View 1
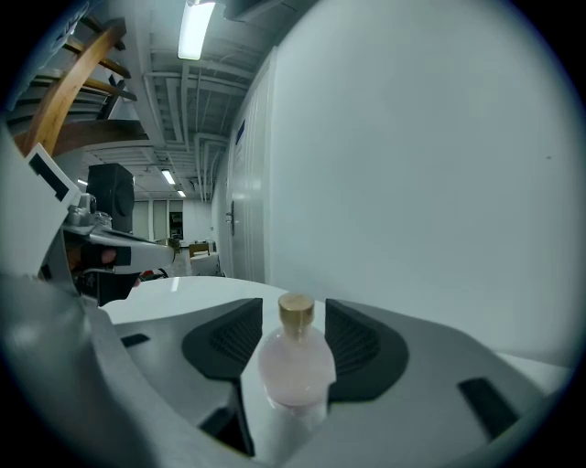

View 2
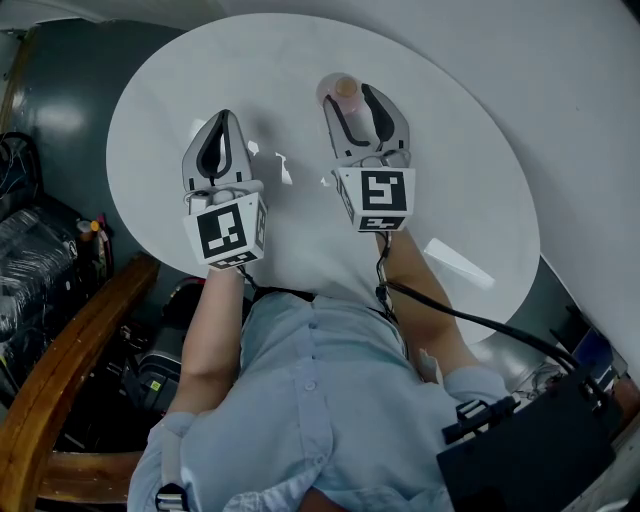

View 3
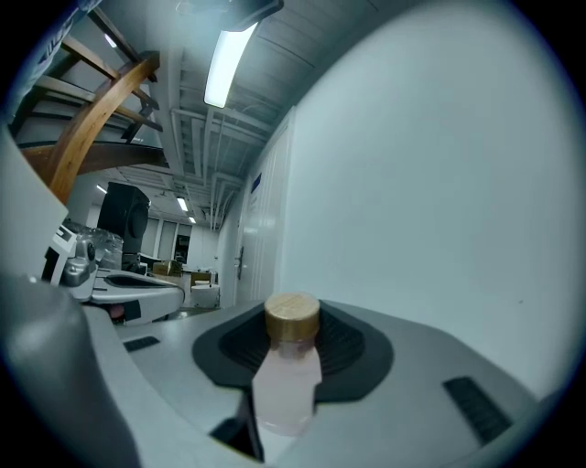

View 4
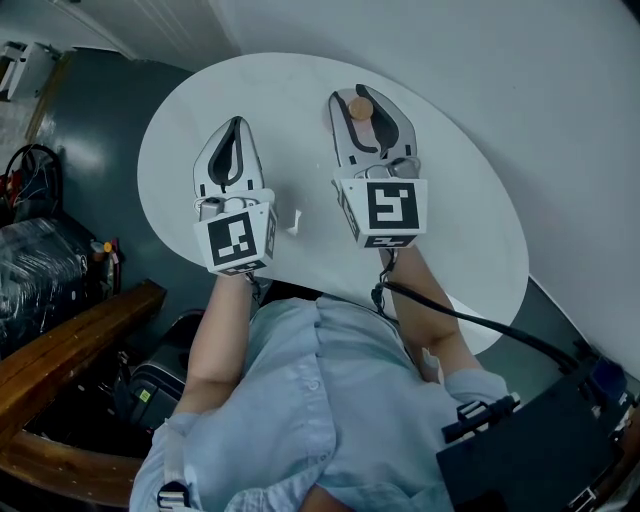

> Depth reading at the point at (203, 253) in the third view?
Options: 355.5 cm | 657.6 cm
355.5 cm
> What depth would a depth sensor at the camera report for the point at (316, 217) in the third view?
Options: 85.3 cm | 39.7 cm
39.7 cm
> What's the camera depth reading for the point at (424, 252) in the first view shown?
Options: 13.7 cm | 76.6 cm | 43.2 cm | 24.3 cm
13.7 cm
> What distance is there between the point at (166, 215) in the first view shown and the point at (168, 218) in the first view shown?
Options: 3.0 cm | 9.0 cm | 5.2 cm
9.0 cm
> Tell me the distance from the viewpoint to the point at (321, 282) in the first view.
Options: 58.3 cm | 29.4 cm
29.4 cm
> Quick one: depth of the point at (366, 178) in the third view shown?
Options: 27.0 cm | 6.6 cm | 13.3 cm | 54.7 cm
27.0 cm
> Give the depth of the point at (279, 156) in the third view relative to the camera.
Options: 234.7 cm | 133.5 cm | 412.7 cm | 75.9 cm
75.9 cm
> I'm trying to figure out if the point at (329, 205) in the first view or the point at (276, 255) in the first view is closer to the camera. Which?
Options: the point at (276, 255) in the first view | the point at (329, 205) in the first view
the point at (329, 205) in the first view
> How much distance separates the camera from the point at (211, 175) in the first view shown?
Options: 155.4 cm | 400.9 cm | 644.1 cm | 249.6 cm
249.6 cm
